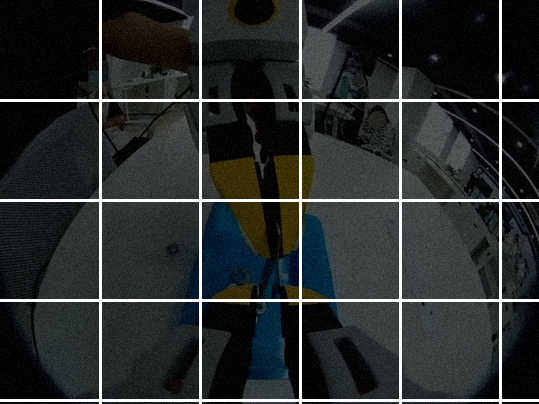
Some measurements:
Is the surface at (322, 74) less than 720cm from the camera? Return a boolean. True
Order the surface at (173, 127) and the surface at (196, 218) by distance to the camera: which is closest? The surface at (196, 218)
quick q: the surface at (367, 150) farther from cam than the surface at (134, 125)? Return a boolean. True
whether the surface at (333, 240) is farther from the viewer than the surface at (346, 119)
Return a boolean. False
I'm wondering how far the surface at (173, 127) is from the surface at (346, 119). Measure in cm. About 206.4cm
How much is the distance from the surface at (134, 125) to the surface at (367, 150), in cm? About 218.1cm
